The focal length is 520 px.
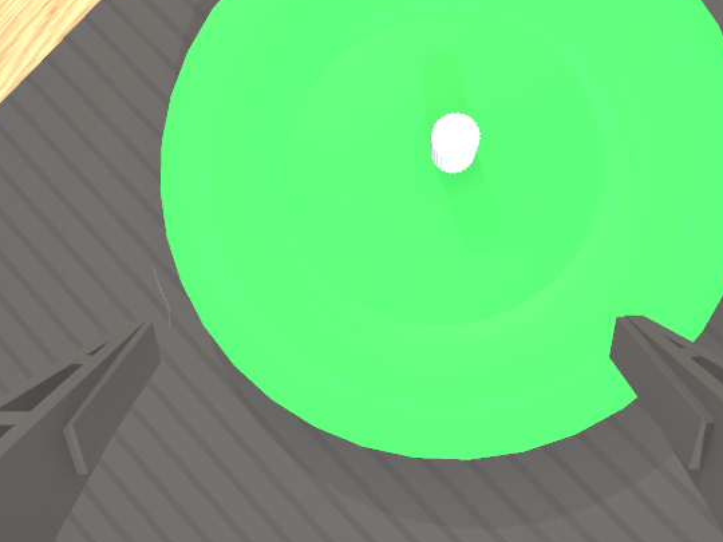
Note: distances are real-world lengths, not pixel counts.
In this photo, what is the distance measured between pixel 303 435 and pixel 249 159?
107mm

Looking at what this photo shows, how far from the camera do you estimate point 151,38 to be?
0.21 metres

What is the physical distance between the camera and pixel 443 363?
0.605ft

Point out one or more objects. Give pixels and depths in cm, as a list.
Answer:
- cap (454, 142): 17.4 cm
- plate (481, 253): 19.0 cm

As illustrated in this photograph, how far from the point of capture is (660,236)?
175mm

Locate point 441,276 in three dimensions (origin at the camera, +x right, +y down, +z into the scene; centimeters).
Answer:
(3.0, 0.2, 19.1)

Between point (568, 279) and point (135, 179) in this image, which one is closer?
point (568, 279)

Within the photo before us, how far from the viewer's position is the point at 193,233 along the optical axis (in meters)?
0.19

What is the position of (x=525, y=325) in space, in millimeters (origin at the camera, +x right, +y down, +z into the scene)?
(59, 20, 184)

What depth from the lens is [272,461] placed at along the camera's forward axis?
0.657 feet

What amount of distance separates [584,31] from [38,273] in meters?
0.23

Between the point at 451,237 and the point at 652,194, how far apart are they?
7.0 centimetres

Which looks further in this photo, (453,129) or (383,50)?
(383,50)

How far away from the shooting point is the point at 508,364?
18.1cm

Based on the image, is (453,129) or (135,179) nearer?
(453,129)

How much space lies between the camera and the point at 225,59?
195mm

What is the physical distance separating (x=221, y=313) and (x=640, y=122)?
0.16 meters

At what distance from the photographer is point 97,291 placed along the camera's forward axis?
8.37 inches
